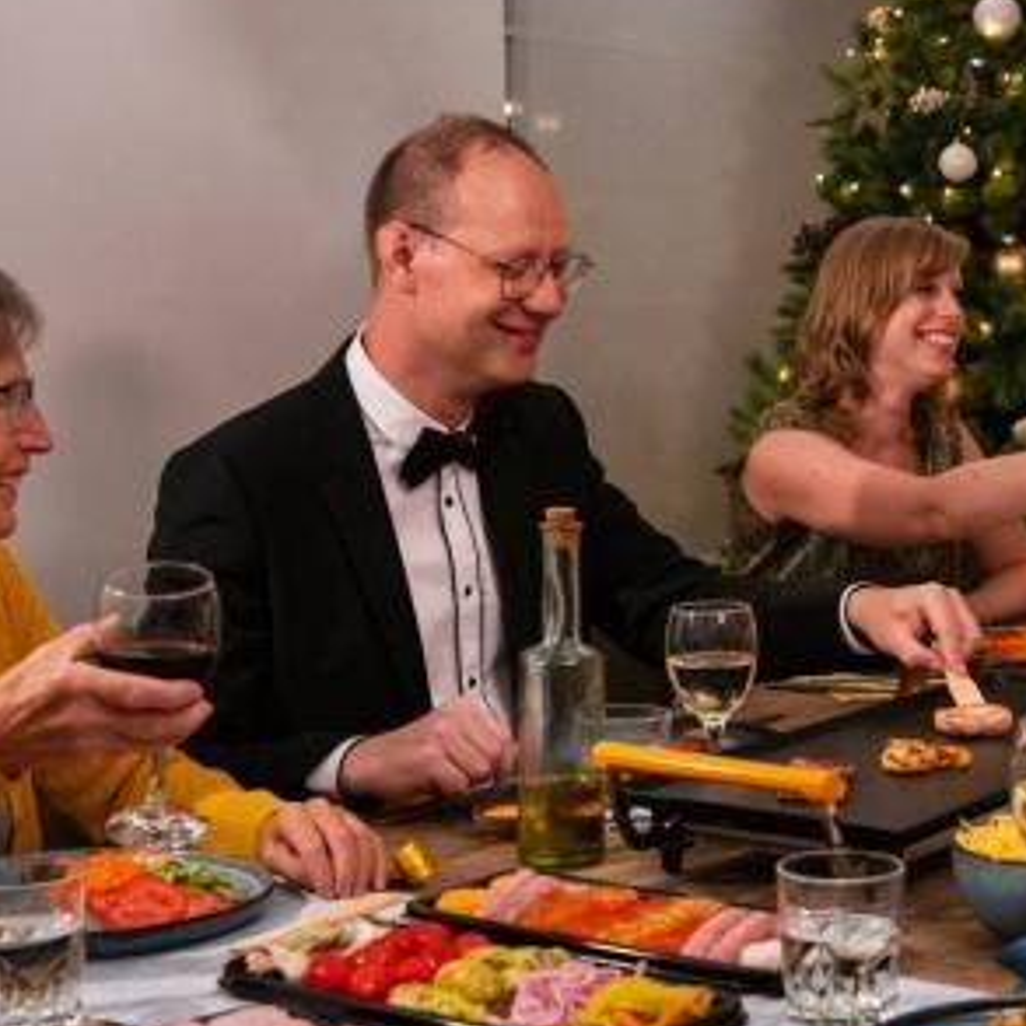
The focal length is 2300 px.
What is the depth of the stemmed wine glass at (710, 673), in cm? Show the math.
Edge pixels: (715, 598), (714, 748)
Real span: about 15.8 cm
Span in the image = sqrt((715 - 714)^2 + (748 - 598)^2) = 150 px
Distance from the camera = focal length * real span / span in the image = 2300 * 15.8 / 150 = 242.3 cm
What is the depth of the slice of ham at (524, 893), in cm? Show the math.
Edge pixels: (487, 918), (537, 873)
Real span: about 5.8 cm
Span in the image = sqrt((537 - 487)^2 + (918 - 873)^2) = 67 px
Distance from the camera = focal length * real span / span in the image = 2300 * 5.8 / 67 = 199.1 cm
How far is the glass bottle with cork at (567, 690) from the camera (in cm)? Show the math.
Edge pixels: (563, 507), (560, 871)
Real span: about 35.5 cm
Span in the image = sqrt((563 - 560)^2 + (871 - 507)^2) = 364 px
Distance from the camera = focal length * real span / span in the image = 2300 * 35.5 / 364 = 224.3 cm
